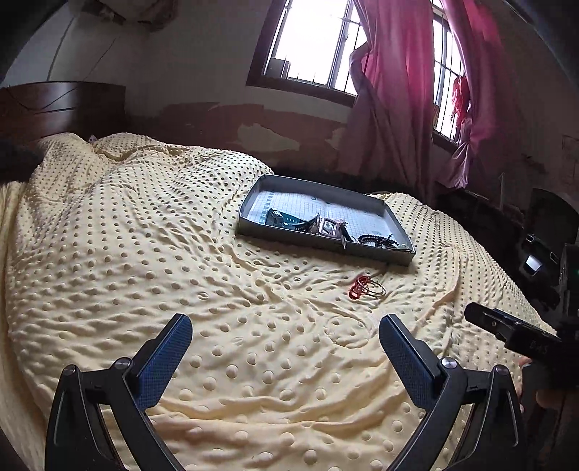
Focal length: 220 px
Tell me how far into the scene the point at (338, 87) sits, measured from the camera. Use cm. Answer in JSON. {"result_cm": 109.8}
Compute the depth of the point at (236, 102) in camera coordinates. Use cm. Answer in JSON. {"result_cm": 107.3}
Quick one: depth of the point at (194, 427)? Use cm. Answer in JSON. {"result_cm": 10.2}
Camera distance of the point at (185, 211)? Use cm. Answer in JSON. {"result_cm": 33.8}
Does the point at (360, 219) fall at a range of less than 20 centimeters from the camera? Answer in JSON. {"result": false}
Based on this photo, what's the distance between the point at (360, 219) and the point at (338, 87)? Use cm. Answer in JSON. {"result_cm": 112.9}
